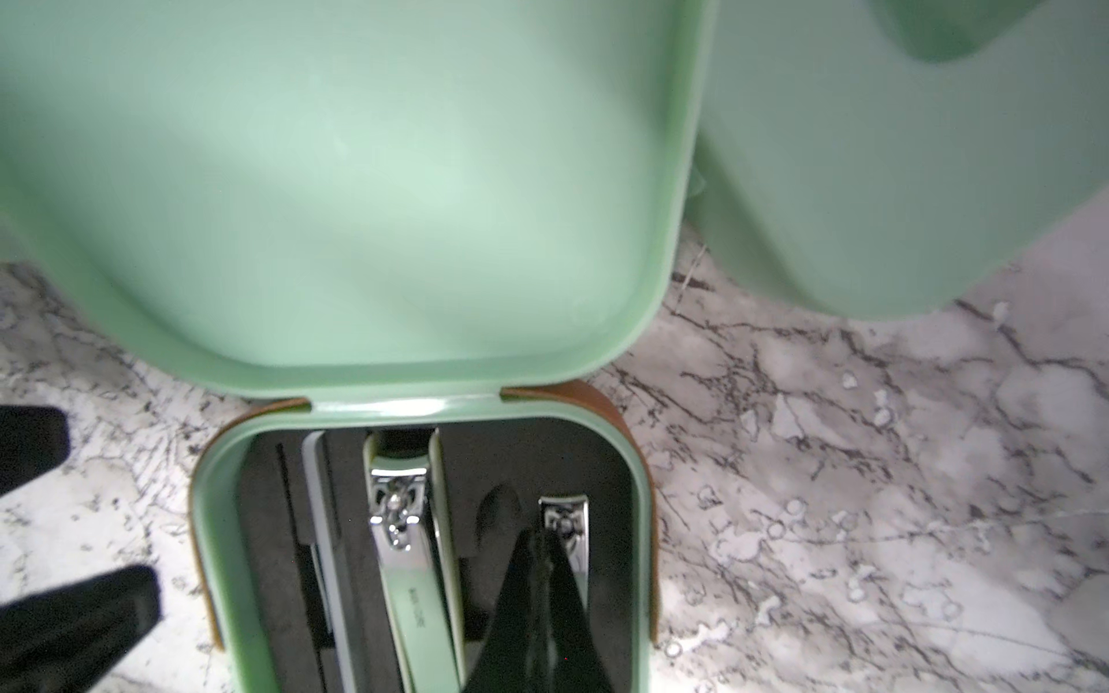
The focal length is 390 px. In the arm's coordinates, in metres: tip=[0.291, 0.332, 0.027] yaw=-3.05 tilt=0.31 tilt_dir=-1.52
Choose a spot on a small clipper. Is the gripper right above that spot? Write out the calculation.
Small clipper: pixel (566, 527)
Spot straight below the gripper: (543, 516)
Error right in the picture ≈ 0.006 m
Error up in the picture ≈ 0.007 m (measured in the arm's xy plane; from this camera angle, the point appears below the landing spot)
Picture right, in the arm's axes = (cos(yaw), sin(yaw)) = (cos(-3.05), sin(-3.05)) = (-0.996, -0.091)
Picture up, in the arm's axes = (-sin(yaw), cos(yaw)) = (0.091, -0.996)
Move = error right × picture right + error up × picture up = 0.006 × (-0.996, -0.091) + 0.007 × (0.091, -0.996) = (-0.005, -0.008) m
New position = tip + move = (0.291, 0.332) + (-0.005, -0.008) = (0.286, 0.324) m
Distance to move = √((-0.005)² + (-0.008)²) = 0.009 m
Lined up (within 0.02 m)? 0.009 < 0.02, so yes
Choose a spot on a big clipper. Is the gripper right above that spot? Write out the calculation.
Big clipper: pixel (413, 576)
Spot straight below the gripper: (543, 516)
Error right in the picture ≈ -0.033 m
Error up in the picture ≈ -0.005 m
Picture right, in the arm's axes = (cos(yaw), sin(yaw)) = (cos(-3.05), sin(-3.05)) = (-0.996, -0.091)
Picture up, in the arm's axes = (-sin(yaw), cos(yaw)) = (0.091, -0.996)
Move = error right × picture right + error up × picture up = -0.033 × (-0.996, -0.091) + (-0.005) × (0.091, -0.996) = (0.032, 0.008) m
New position = tip + move = (0.291, 0.332) + (0.032, 0.008) = (0.323, 0.340) m
Distance to move = √(0.032² + 0.008²) = 0.033 m
Lined up (within 0.02 m)? 0.033 ≥ 0.02, so no
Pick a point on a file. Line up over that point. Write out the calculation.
File: pixel (324, 540)
Spot straight below the gripper: (543, 516)
Error right in the picture ≈ -0.055 m
Error up in the picture ≈ 0.003 m
Picture right, in the arm's axes = (cos(yaw), sin(yaw)) = (cos(-3.05), sin(-3.05)) = (-0.996, -0.091)
Picture up, in the arm's axes = (-sin(yaw), cos(yaw)) = (0.091, -0.996)
Move = error right × picture right + error up × picture up = -0.055 × (-0.996, -0.091) + 0.003 × (0.091, -0.996) = (0.055, 0.002) m
New position = tip + move = (0.291, 0.332) + (0.055, 0.002) = (0.346, 0.334) m
Distance to move = √(0.055² + 0.002²) = 0.055 m
Lined up already (within 0.02 m)? 0.055 ≥ 0.02, so no
